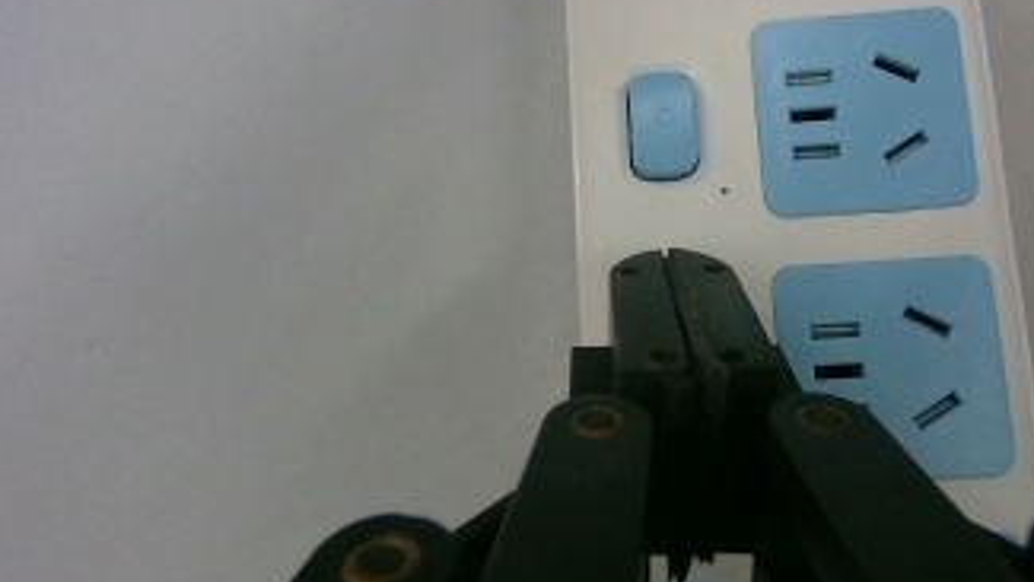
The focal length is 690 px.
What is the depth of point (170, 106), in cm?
15.7
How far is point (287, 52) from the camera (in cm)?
15.6
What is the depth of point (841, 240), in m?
0.11
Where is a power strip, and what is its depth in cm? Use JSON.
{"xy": [765, 119], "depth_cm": 11.4}
